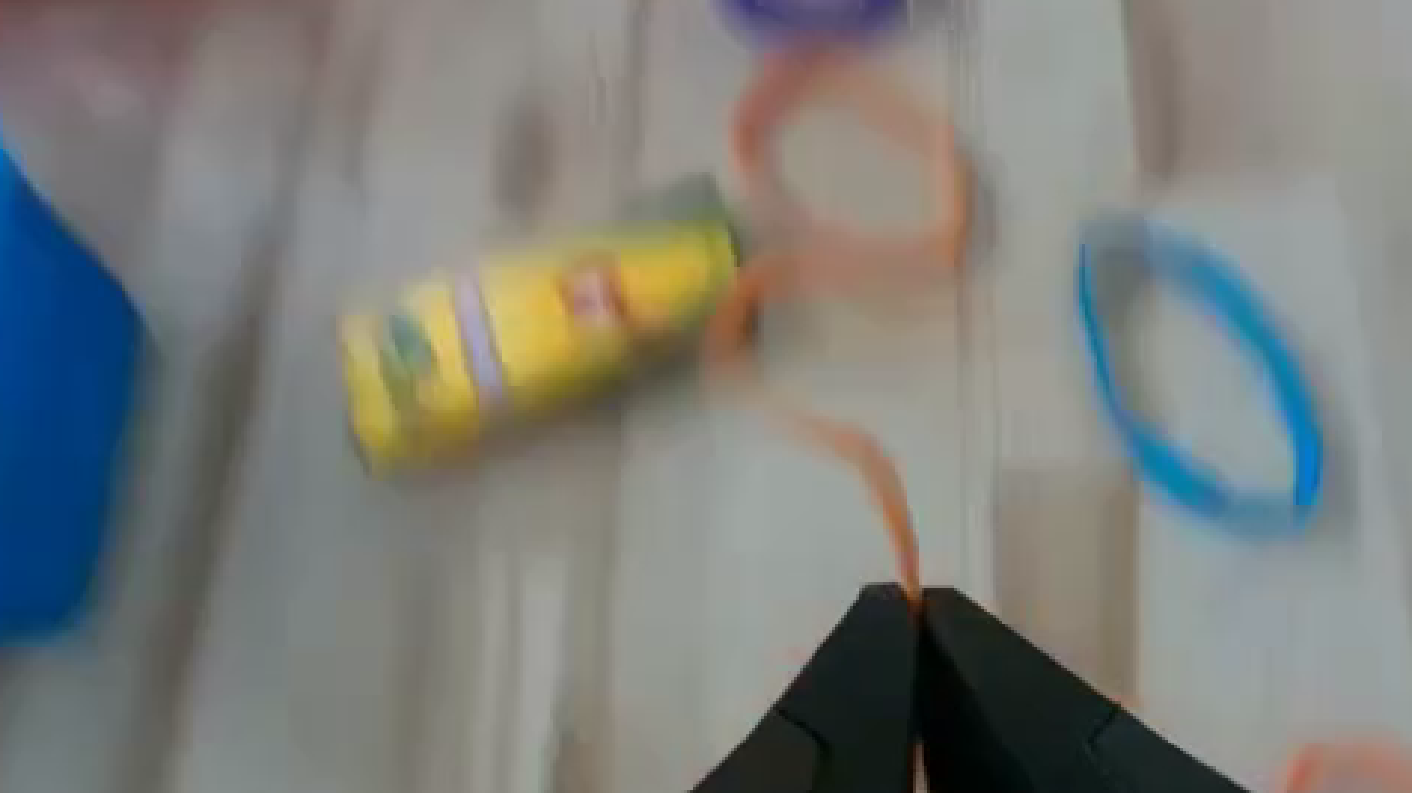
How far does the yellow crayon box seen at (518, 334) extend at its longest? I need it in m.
Approximately 0.097 metres
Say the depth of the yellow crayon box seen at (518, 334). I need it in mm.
Approximately 221 millimetres
